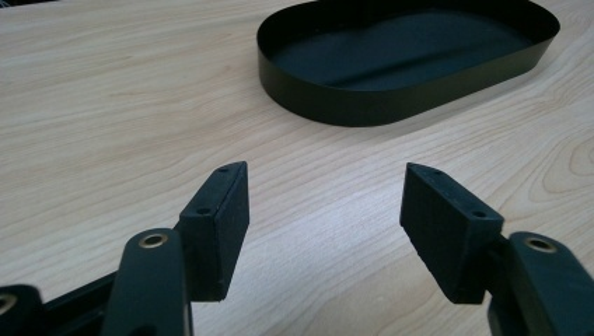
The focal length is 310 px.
measured depth of the spot at x=346, y=298: 13.9cm.
the spot at x=544, y=238 z distance from camera: 6.6cm.
dist the spot at x=262, y=88 to the spot at x=109, y=219: 14.5cm.
nearer of the spot at x=572, y=231 and the spot at x=262, y=88: The spot at x=572, y=231.
the spot at x=432, y=90 observed depth: 21.9cm.
camera depth of the spot at x=506, y=112: 23.4cm.
